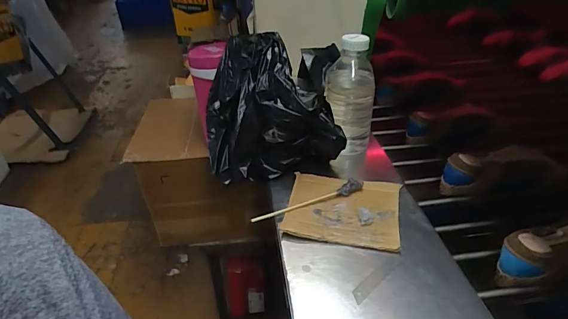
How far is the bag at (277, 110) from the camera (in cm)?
66.4
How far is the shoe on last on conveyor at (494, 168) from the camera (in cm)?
70.0
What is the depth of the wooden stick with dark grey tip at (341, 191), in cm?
60.5
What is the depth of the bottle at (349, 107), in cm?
74.8
